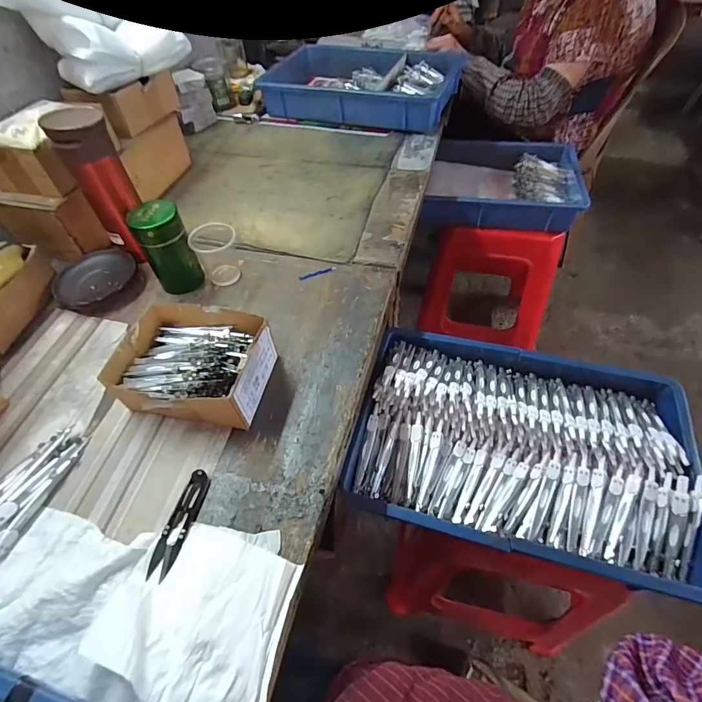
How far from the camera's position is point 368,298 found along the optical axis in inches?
22.07

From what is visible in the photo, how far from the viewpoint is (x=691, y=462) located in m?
0.473

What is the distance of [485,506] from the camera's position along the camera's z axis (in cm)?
50.9

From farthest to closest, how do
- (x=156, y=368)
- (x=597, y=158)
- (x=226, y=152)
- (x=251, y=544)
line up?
(x=597, y=158) → (x=226, y=152) → (x=156, y=368) → (x=251, y=544)

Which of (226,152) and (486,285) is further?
(486,285)

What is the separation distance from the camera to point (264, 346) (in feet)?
1.522

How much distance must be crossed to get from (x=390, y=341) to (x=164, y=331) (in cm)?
31.7

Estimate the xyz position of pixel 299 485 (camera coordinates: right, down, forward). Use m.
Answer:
(-0.053, 0.137, 0.405)

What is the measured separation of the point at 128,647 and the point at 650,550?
0.535m

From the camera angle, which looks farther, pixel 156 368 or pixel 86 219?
pixel 86 219

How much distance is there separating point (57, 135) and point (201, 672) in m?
0.606

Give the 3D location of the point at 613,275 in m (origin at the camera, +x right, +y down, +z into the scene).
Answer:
(0.858, -0.248, 1.302)

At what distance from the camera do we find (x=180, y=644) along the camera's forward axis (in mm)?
322

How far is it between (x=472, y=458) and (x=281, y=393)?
272 millimetres

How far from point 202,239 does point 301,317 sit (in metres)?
0.211

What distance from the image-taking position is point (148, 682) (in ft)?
0.972

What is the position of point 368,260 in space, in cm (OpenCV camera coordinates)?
(2.7, -13.8, 60.7)

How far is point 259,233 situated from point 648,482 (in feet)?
2.141

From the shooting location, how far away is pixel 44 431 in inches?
17.99

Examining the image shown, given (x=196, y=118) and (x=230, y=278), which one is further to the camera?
(x=196, y=118)

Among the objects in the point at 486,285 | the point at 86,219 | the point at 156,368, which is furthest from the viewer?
the point at 486,285

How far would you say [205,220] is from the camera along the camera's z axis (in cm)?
68.5

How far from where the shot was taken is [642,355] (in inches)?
47.12
